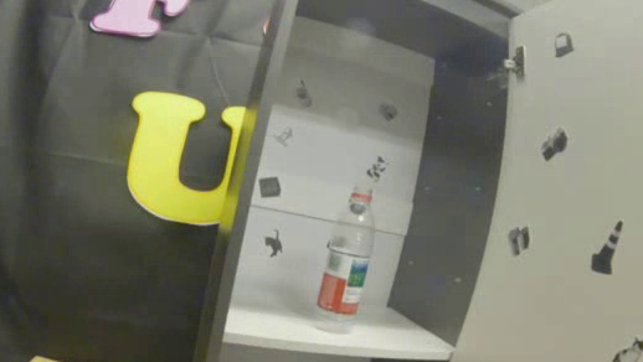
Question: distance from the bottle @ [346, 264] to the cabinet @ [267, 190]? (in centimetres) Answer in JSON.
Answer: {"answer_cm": 29.0}

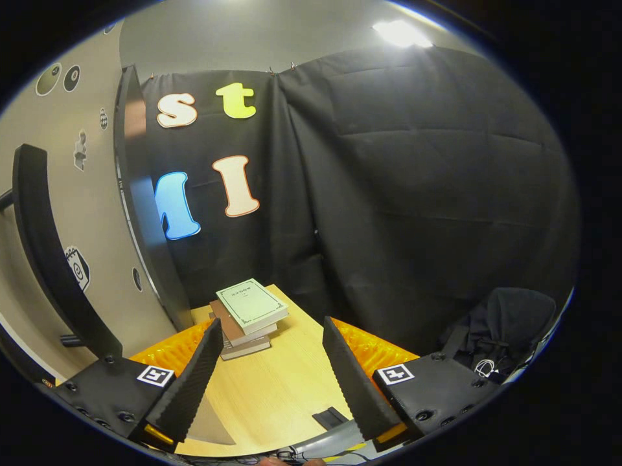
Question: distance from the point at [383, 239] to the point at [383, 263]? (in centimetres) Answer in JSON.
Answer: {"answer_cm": 10.4}

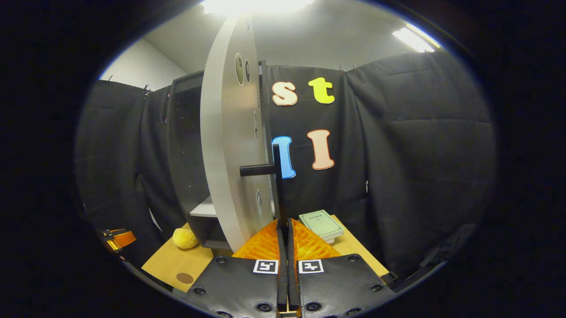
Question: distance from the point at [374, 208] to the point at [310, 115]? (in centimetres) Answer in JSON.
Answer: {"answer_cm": 85.2}

